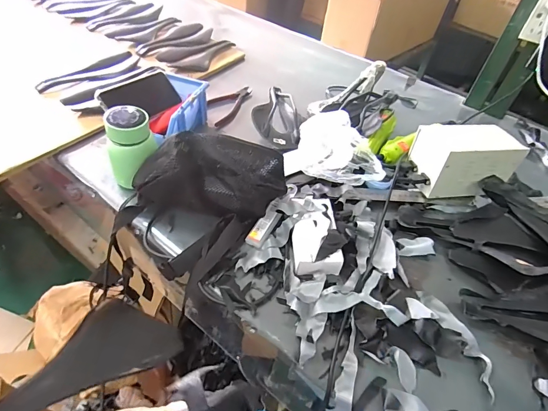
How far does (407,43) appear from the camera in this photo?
7.513 ft

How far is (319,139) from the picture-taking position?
606 mm

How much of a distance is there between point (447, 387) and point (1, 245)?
5.900ft

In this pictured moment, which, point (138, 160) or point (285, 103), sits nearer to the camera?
point (138, 160)

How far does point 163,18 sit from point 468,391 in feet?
3.840

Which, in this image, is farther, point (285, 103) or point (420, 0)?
point (420, 0)

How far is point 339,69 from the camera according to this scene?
95.3cm

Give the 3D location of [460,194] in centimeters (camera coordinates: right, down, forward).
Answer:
(32.3, -2.0, 61.3)

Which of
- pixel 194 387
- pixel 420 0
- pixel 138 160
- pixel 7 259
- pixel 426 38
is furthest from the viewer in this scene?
pixel 426 38

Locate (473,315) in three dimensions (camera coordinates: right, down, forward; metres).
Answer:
(0.263, 0.145, 0.464)

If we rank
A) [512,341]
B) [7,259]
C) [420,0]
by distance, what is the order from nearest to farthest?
1. [512,341]
2. [7,259]
3. [420,0]

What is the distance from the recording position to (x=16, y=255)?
1.496m

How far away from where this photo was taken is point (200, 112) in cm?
70.8

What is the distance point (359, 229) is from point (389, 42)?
2.083 meters

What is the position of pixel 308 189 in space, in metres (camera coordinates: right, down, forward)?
(0.056, -0.026, 0.579)

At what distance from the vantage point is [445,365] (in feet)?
1.402

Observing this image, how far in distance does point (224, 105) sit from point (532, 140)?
27.79 inches

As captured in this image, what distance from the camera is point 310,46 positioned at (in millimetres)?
1079

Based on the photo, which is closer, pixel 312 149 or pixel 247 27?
pixel 312 149

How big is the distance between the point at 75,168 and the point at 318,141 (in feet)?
1.426

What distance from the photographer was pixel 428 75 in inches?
100.95

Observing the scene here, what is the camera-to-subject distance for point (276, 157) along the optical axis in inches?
21.44

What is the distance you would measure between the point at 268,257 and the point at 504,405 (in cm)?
32.5
